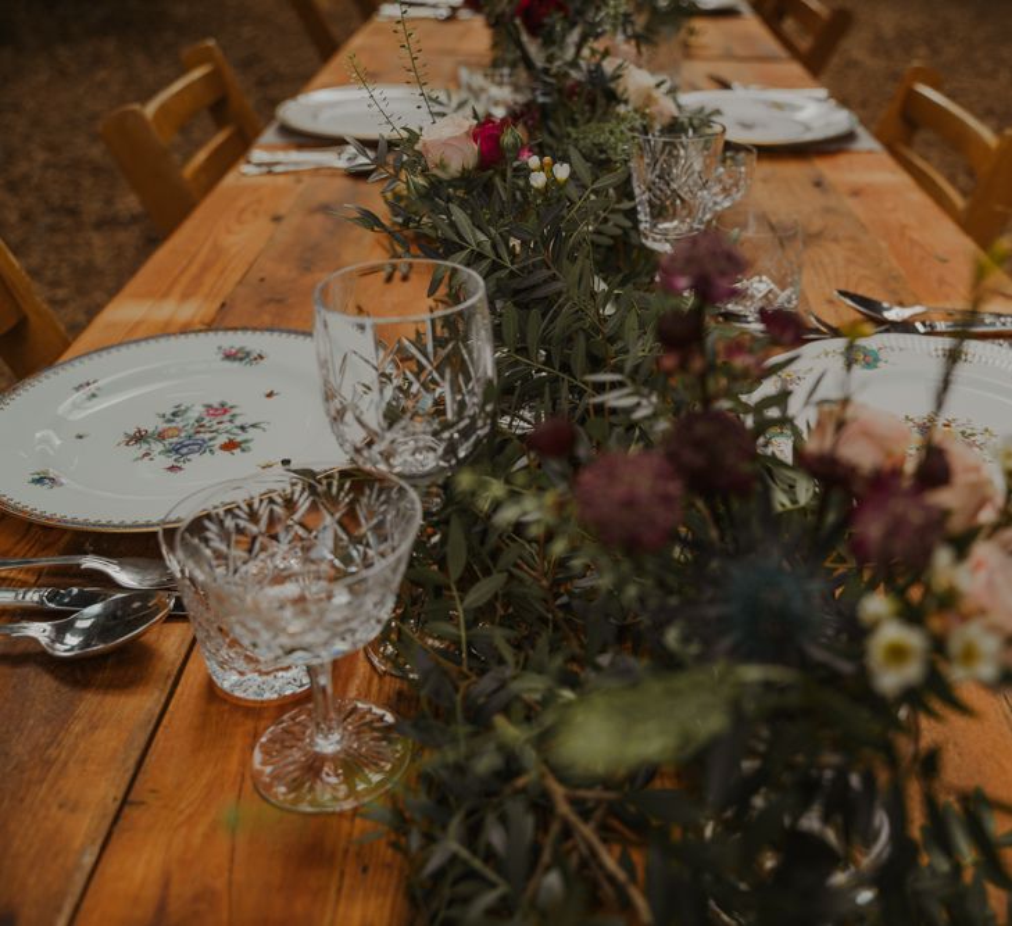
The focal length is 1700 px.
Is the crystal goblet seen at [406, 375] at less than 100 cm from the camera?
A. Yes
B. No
A. Yes
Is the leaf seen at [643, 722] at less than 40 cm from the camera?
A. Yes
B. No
B. No
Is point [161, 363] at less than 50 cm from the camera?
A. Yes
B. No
B. No
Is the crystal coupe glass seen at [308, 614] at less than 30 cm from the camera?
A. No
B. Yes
A. No
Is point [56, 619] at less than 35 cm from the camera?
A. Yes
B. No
B. No
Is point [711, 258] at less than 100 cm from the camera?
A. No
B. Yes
B. Yes
